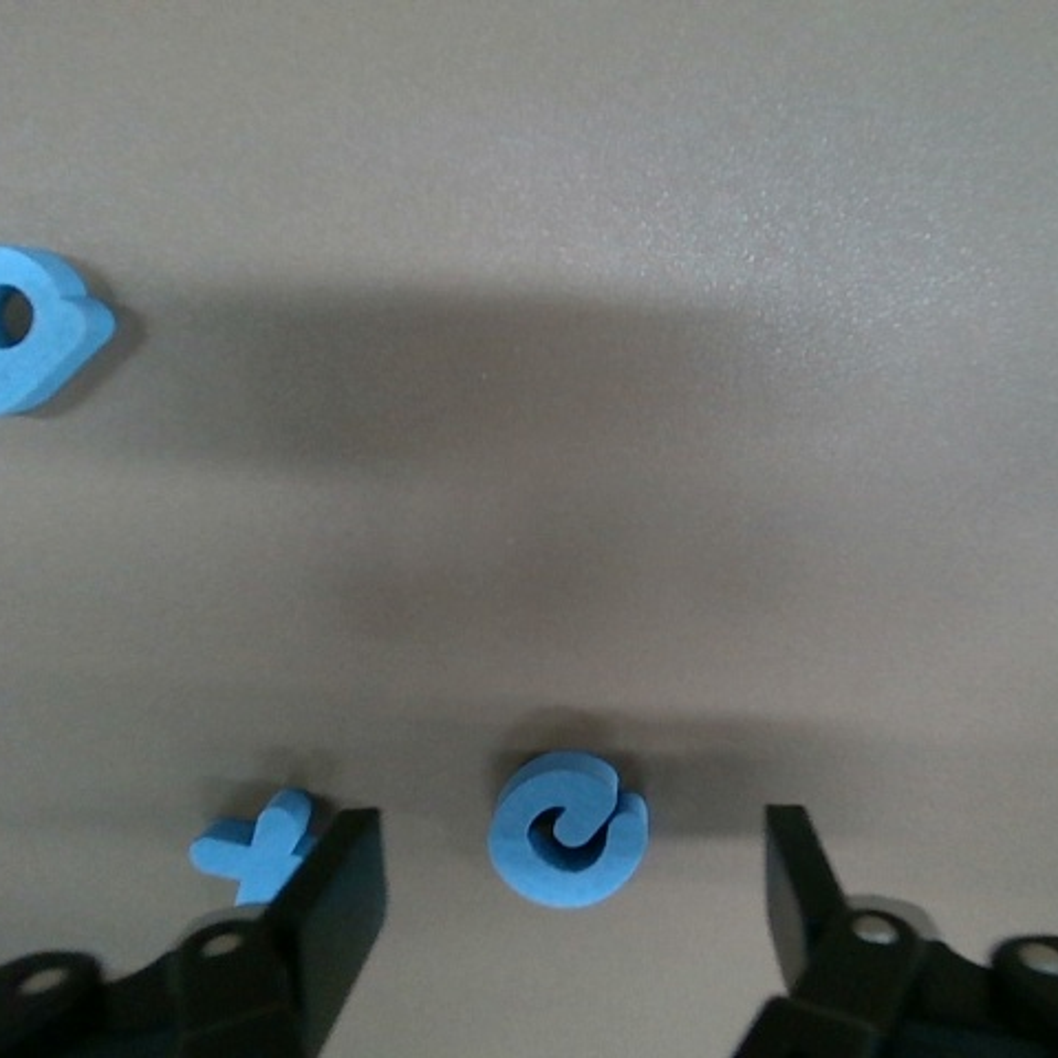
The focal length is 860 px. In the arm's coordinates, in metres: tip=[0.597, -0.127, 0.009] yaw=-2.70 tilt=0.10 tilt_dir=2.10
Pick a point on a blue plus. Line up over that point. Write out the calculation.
Blue plus: at (258, 854)
Going straight down, the gripper lands at: (574, 816)
Offset right in the picture ≈ -0.064 m
Offset up in the picture ≈ -0.007 m
Picture right, in the arm's axes = (cos(yaw), sin(yaw)) = (cos(-2.70), sin(-2.70)) = (-0.904, -0.427)
Picture up, in the arm's axes = (-sin(yaw), cos(yaw)) = (0.427, -0.904)
Move = offset right * picture right + offset up * picture up = -0.064 * (-0.904, -0.427) + (-0.007) * (0.427, -0.904) = (0.055, 0.034) m
Goal = tip + move = (0.597, -0.127) + (0.055, 0.034) = (0.652, -0.093) m
Length of the move = sqrt(0.055^2 + 0.034^2) = 0.065 m
Lined up to begin with (within 0.02 m)? 0.065 >= 0.02, so no
